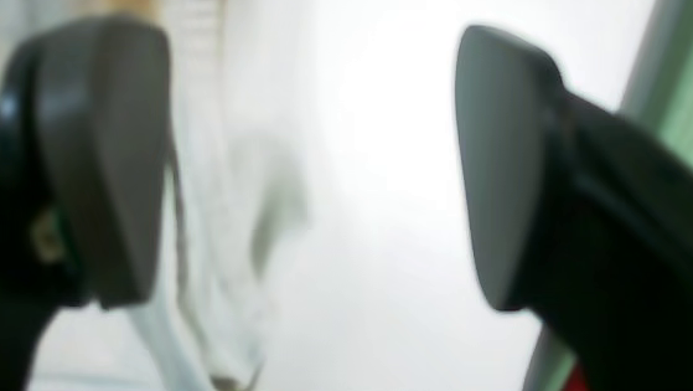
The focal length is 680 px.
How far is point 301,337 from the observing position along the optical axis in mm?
199

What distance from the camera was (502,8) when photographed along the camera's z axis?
0.183 metres

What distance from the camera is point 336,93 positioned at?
17.7cm

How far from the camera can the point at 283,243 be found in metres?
0.188

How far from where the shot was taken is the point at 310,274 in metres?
0.194

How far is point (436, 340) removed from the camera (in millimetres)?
212

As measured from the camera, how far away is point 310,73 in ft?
0.567

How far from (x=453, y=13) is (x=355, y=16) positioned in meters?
0.028

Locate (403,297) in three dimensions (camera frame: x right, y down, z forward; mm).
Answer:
(16, 29, 204)

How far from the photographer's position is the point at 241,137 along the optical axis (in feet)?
0.556

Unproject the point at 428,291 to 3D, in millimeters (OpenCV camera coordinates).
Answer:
(24, 27, 206)

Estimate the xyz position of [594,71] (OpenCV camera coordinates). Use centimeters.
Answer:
(7.2, -3.7, 20.0)

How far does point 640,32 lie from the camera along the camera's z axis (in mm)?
200
